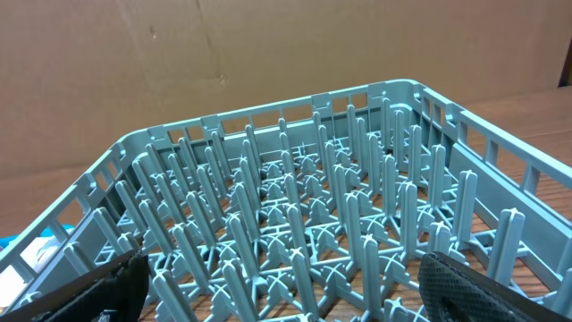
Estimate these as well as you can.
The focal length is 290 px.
Seen from the camera, the spot at (554, 252) lies at a depth of 234 millimetres.
Looking at the spot at (310, 230) and the spot at (51, 41), the one further back is the spot at (51, 41).
The camera sees the spot at (312, 128) at a depth of 494 millimetres.
The range from the camera to the spot at (132, 200) is 421 millimetres.
Of the spot at (564, 131) and the spot at (33, 43), the more distant from the viewpoint is the spot at (33, 43).
